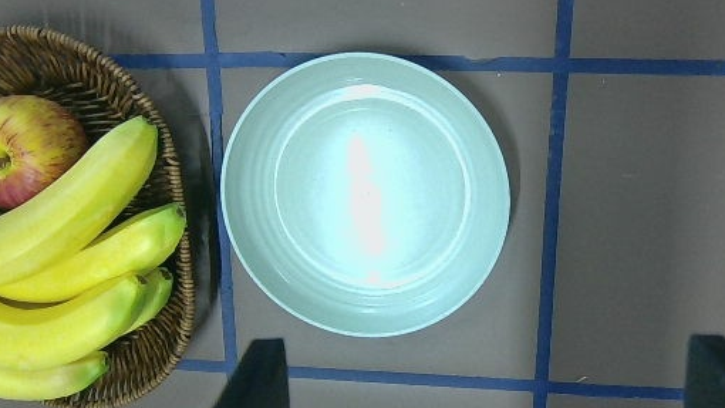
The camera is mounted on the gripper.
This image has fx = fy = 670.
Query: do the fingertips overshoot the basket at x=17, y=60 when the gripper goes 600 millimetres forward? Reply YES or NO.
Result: YES
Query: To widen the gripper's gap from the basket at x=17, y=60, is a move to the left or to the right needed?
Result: right
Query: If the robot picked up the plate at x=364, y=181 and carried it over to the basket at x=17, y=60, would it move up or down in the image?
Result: up
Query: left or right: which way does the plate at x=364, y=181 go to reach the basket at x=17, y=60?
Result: left
